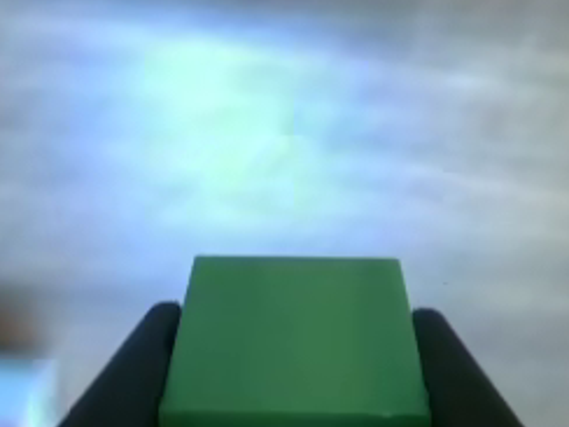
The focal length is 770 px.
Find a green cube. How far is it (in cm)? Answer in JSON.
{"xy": [297, 397], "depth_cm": 7.8}
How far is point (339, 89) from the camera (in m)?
0.182
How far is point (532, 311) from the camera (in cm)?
20.8
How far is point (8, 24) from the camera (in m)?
0.173
